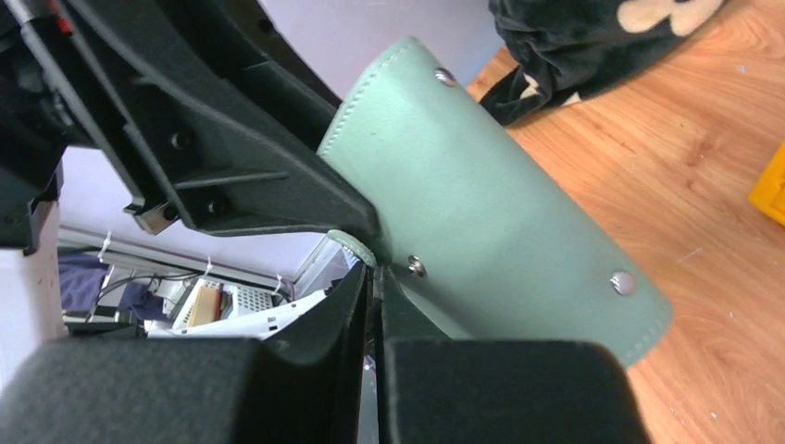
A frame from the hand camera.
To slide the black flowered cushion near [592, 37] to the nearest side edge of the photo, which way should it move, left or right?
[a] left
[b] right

[b]

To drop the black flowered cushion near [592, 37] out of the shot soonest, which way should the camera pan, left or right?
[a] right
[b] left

[b]

